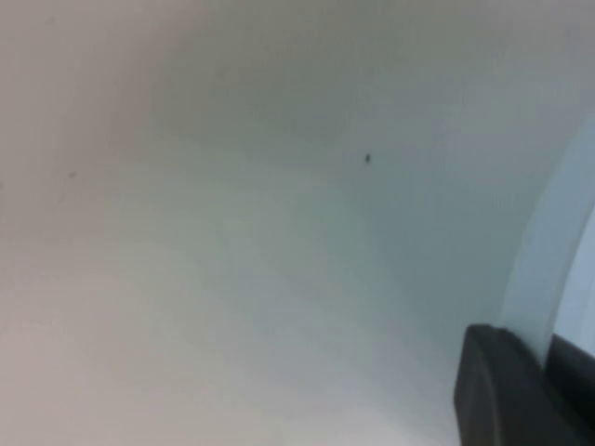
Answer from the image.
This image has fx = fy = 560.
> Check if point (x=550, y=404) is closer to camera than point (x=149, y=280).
yes
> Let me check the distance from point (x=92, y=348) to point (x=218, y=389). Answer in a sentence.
Measured point to point, point (x=92, y=348) and point (x=218, y=389) are 0.037 m apart.
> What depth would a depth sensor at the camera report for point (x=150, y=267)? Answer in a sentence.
Point (x=150, y=267) sits 0.158 m from the camera.
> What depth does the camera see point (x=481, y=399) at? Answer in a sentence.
Point (x=481, y=399) is at a depth of 0.101 m.
